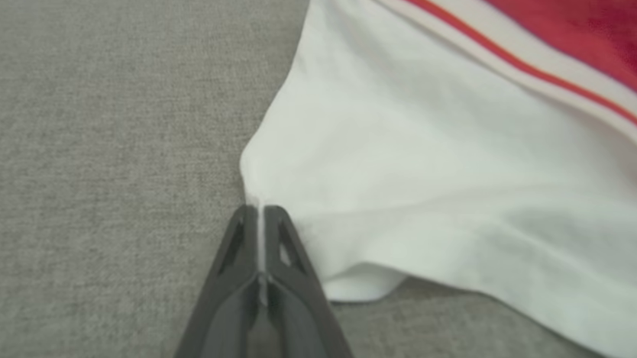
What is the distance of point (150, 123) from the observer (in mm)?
116

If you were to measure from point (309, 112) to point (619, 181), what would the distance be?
0.093 m

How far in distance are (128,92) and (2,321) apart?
0.081 m

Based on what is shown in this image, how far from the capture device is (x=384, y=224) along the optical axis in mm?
95

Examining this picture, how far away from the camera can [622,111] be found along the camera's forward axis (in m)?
0.116

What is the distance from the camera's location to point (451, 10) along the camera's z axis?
0.417ft

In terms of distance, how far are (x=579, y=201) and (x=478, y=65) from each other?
5.0 centimetres

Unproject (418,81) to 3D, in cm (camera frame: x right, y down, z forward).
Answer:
(3.3, -3.2, 12.7)

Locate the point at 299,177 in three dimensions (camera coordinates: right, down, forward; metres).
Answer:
(-0.005, 0.000, 0.109)

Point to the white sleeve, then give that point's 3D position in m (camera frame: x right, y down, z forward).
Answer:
(431, 166), at (0.034, -0.004, 0.117)

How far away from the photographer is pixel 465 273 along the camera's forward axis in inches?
3.75

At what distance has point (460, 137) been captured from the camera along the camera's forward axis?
12.3 cm

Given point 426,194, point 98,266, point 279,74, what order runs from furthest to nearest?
point 279,74 → point 426,194 → point 98,266

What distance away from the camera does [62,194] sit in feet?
0.309

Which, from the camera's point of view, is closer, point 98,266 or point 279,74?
point 98,266

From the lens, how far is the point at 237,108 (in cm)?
12.7

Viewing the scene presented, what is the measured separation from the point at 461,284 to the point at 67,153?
115 millimetres
